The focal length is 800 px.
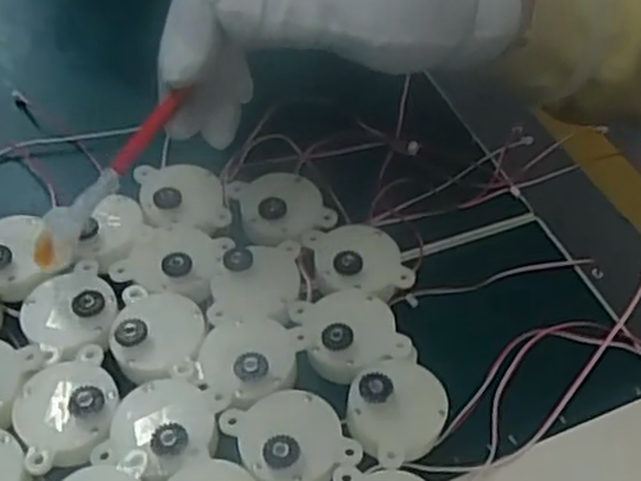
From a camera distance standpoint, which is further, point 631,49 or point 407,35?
point 631,49

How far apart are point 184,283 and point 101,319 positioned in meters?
0.03

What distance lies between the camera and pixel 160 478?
0.24m

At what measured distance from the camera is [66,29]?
43.3cm

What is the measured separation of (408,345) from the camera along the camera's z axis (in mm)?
270

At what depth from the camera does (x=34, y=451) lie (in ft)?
0.81

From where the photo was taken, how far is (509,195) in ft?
1.16

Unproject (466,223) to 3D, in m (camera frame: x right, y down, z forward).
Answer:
(0.063, -0.007, 0.342)

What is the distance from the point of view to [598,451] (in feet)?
0.89

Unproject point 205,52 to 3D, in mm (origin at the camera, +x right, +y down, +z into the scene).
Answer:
(-36, -59, 253)

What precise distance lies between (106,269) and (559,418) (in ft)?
0.57

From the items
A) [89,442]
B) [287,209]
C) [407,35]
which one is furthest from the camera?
[287,209]

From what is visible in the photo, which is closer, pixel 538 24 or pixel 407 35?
pixel 407 35

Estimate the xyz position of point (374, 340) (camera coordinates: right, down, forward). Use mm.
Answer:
(19, 34, 272)

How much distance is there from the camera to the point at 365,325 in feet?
0.90

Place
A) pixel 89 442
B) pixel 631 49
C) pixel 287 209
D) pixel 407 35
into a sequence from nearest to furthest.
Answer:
pixel 89 442
pixel 407 35
pixel 287 209
pixel 631 49

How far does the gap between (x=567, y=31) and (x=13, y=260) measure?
243 mm

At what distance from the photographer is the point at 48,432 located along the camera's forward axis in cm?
25.0

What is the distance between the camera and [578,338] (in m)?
0.29

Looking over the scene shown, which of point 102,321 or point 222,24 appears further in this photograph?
point 102,321

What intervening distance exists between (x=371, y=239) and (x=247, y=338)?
6.3 cm

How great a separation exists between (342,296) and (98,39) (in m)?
0.23

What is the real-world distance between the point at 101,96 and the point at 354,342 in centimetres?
19.8
